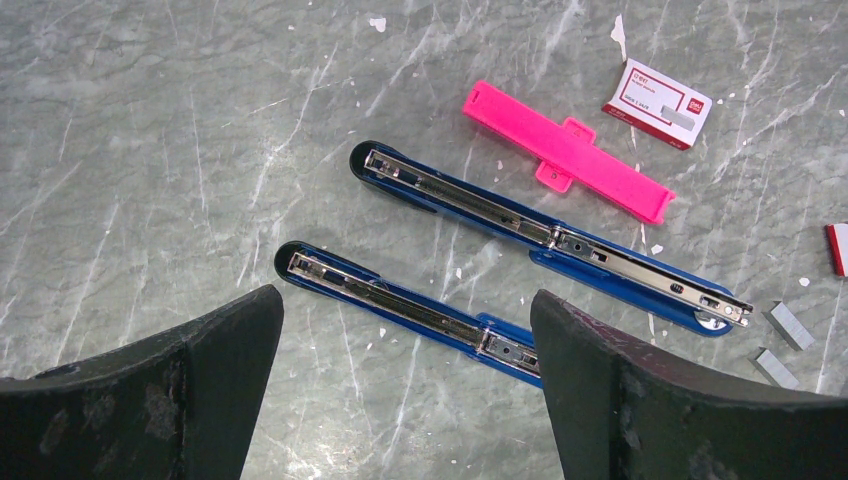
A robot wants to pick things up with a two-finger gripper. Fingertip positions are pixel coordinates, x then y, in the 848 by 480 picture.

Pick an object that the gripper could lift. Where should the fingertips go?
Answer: [[395, 338], [421, 275]]

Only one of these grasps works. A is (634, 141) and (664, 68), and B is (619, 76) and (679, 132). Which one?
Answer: A

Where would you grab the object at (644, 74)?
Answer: [[636, 142], [670, 70]]

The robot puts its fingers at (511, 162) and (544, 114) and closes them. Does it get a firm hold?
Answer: Yes

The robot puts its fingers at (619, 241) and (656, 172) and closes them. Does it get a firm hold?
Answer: No

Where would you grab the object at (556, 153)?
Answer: [[540, 201], [577, 129]]

